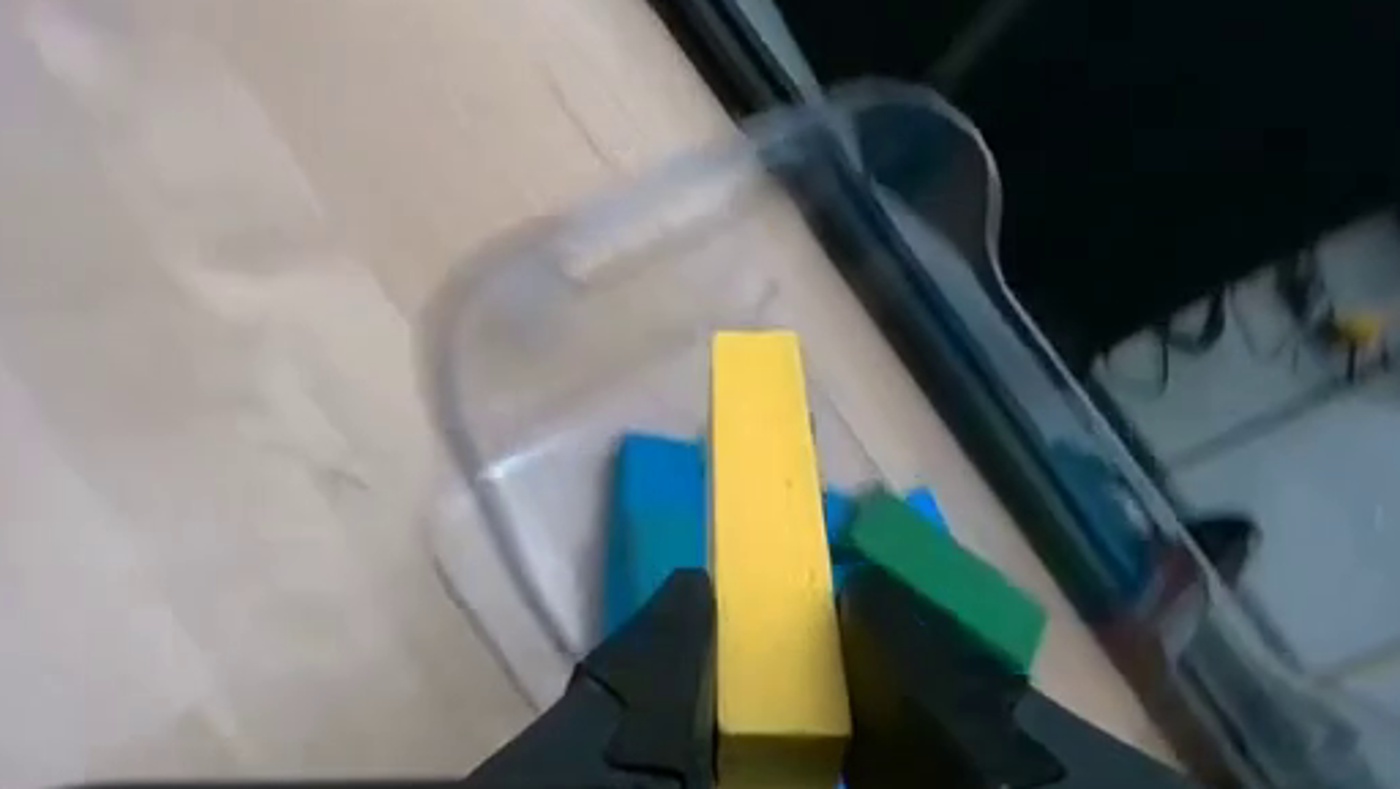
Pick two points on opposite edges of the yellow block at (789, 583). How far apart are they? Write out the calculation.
Real span ~ 1.3 cm
Opposite edges: (716, 585), (831, 583)
Apparent span = sqrt((831 - 716)**2 + (585 - 583)**2) = 115 px
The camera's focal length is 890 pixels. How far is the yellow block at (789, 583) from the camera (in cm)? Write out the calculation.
Distance from the camera = focal length * real span / apparent span = 890 * 1.3 / 115 = 10.1 cm
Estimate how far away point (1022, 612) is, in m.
0.282
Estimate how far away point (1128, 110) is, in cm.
120.7
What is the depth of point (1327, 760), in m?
0.343
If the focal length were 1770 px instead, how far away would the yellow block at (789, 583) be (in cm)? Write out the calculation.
Distance from the camera = focal length * real span / apparent span = 1770 * 1.3 / 115 = 20.0 cm
